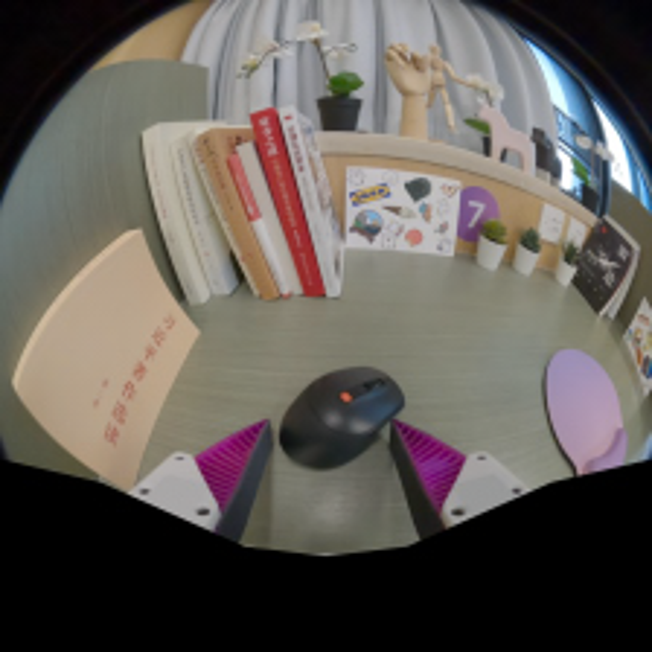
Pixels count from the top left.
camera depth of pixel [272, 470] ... 6.9 in
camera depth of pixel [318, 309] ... 12.6 in
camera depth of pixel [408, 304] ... 12.9 in
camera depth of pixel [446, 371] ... 9.5 in
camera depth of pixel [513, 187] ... 13.3 in
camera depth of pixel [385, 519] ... 5.5 in
